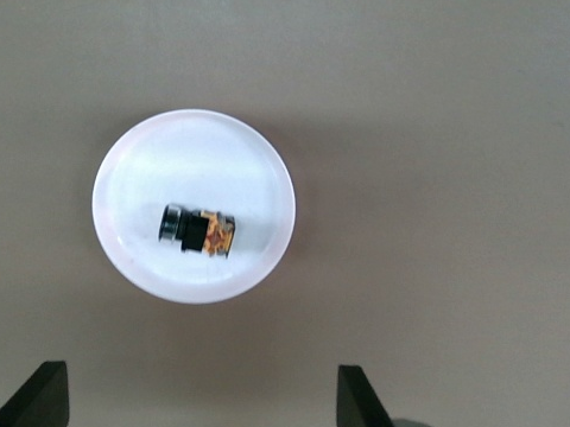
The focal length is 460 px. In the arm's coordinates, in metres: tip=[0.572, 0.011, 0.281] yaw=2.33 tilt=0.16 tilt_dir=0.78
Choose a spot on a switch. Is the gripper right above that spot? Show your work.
Switch: pixel (196, 229)
Going straight down, the gripper lands at: (220, 190)
Gap right in the picture: about -0.021 m
Gap up in the picture: about -0.030 m
Picture right, in the arm's axes = (cos(yaw), sin(yaw)) = (cos(2.33), sin(2.33)) = (-0.688, 0.725)
Picture up, in the arm's axes = (-sin(yaw), cos(yaw)) = (-0.725, -0.688)
Move = gap right * picture right + gap up * picture up = -0.021 * (-0.688, 0.725) + (-0.030) * (-0.725, -0.688) = (0.036, 0.005) m
Goal = tip + move = (0.572, 0.011) + (0.036, 0.005) = (0.608, 0.016) m
Length of the move = sqrt(0.036^2 + 0.005^2) = 0.036 m
Lined up (within 0.02 m)? 0.036 >= 0.02, so no
